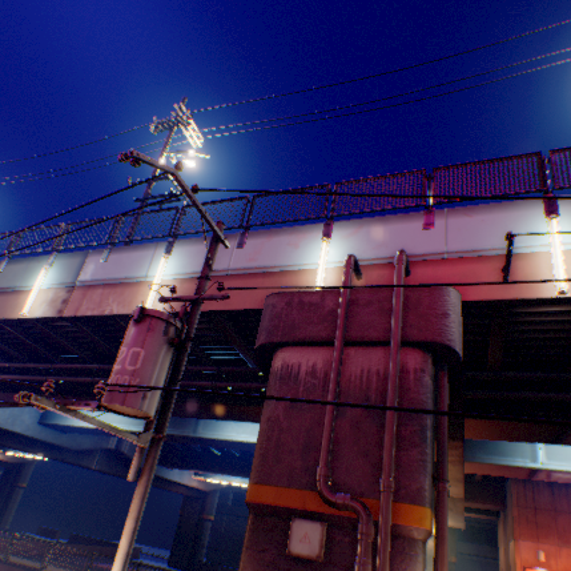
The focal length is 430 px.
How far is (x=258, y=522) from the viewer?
7.19m

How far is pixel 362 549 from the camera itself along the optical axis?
6132 millimetres

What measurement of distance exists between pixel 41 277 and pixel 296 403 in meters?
11.0

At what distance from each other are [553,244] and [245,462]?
25913 millimetres

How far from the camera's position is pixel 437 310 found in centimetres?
817

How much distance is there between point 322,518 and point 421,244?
639 centimetres

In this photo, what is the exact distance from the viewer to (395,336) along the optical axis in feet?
26.0

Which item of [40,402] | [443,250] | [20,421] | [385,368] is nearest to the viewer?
[40,402]

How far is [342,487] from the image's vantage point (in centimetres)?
698

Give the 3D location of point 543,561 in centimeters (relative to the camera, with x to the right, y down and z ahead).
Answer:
(1186, 1264, 1815)

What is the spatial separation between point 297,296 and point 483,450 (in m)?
10.6

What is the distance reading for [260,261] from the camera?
38.1 ft

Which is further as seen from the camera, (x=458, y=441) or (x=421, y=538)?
(x=458, y=441)

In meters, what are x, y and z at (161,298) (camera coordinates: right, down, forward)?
(-2.43, 0.29, 8.39)

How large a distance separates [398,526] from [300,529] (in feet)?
5.30

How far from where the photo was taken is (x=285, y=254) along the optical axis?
11410 mm

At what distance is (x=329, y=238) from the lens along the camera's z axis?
11.1 m

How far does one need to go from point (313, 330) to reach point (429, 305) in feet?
7.72

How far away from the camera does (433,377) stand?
322 inches

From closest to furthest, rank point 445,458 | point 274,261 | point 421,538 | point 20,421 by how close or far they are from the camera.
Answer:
1. point 421,538
2. point 445,458
3. point 274,261
4. point 20,421

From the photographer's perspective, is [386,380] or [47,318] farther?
[47,318]

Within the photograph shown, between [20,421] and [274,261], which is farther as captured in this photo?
[20,421]

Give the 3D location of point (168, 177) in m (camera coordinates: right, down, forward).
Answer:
(-4.33, -3.90, 16.36)
